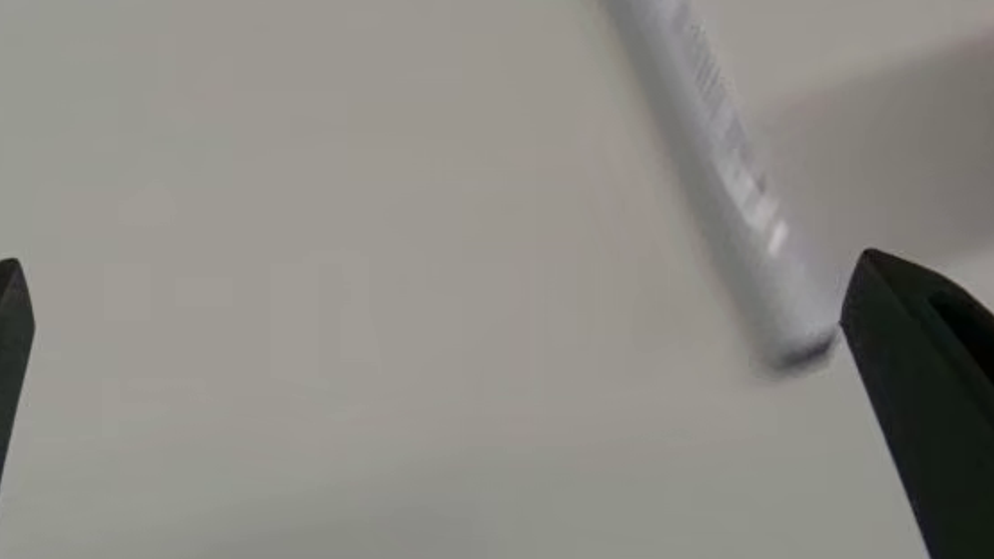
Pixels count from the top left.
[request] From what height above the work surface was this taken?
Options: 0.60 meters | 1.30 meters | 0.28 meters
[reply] 0.28 meters
